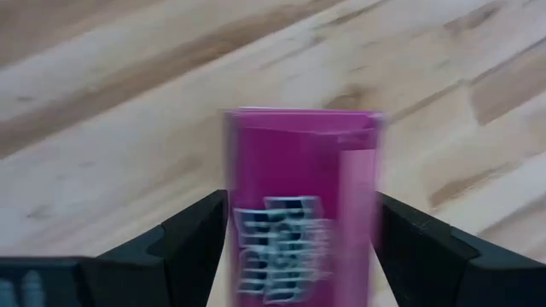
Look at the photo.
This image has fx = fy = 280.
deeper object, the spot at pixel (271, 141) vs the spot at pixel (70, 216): The spot at pixel (70, 216).
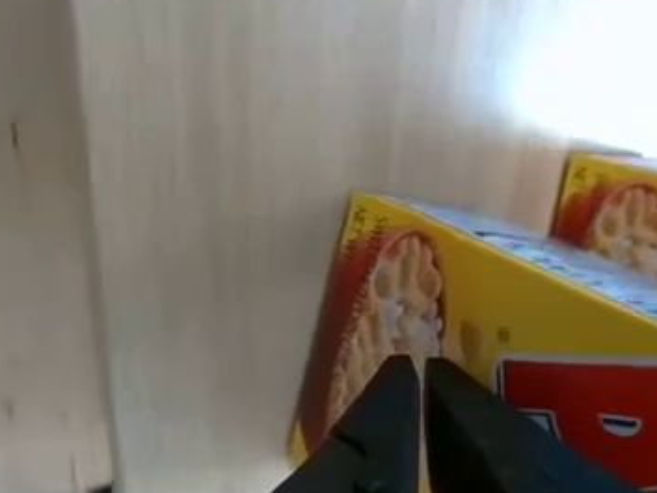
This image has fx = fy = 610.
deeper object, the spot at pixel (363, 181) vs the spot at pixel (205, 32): The spot at pixel (363, 181).
